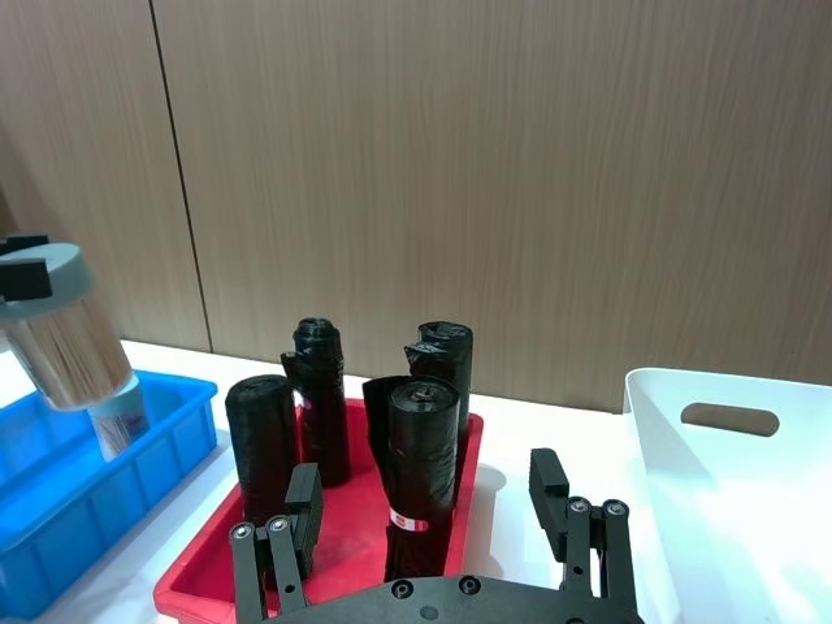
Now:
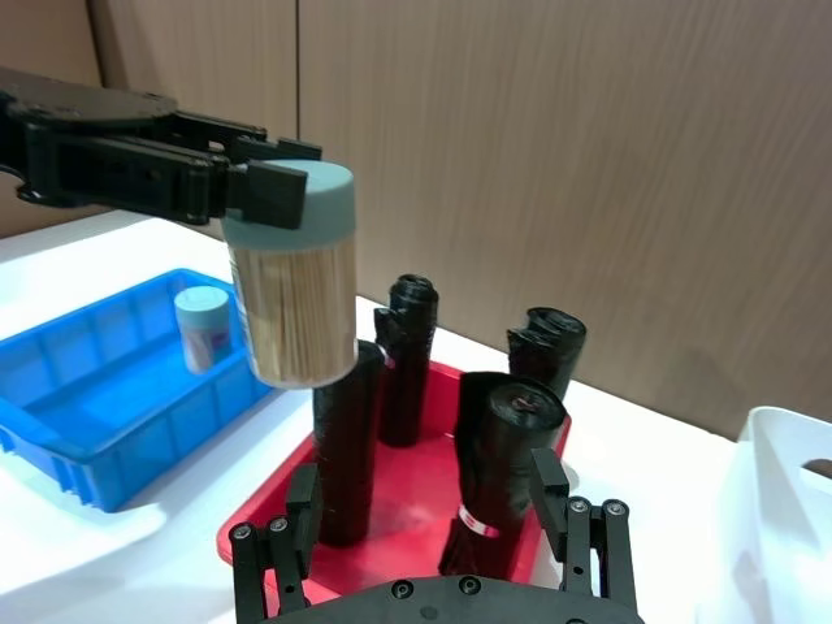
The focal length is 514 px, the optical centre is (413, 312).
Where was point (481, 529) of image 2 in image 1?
[412, 526]
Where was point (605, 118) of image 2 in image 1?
[456, 160]
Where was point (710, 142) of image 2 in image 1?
[543, 165]
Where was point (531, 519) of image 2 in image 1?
[457, 507]
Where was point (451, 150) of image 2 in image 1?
[334, 210]
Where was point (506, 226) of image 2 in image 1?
[396, 268]
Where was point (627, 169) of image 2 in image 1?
[484, 199]
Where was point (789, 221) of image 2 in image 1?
[619, 217]
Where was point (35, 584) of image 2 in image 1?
out of view
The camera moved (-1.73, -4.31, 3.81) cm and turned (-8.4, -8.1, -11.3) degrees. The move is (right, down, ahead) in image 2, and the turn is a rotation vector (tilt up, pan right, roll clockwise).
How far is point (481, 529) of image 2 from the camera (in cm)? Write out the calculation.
In image 1: (412, 526)
Lens distortion: small
Corrected for the turn = (412, 526) rotated by (8.4, 8.1, 11.3) degrees = (450, 446)
Parallax in y = 446 − 529 = -83 px
Pixels from centre = 446 − 312 = 134 px
Depth = (focal length × move down − pixels from centre × move ahead) ÷ parallax = (514 × (-4.31) − 134 × 3.81) ÷ (-83) = (-2215.34 − 510.54) ÷ (-83) = -2725.88 ÷ (-83) = 32.8 cm
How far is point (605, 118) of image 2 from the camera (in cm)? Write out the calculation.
In image 1: (456, 160)
Lens distortion: small
Corrected for the turn = (456, 160) rotated by (8.4, 8.1, 11.3) degrees = (574, 89)
Parallax in x = 574 − 605 = -31 px
Pixels from centre = 574 − 413 = 161 px
Depth = (focal length × move right − pixels from centre × move ahead) ÷ parallax = (514 × (-1.73) − 161 × 3.81) ÷ (-31) = (-889.22 − 613.41) ÷ (-31) = -1502.63 ÷ (-31) = 48.5 cm
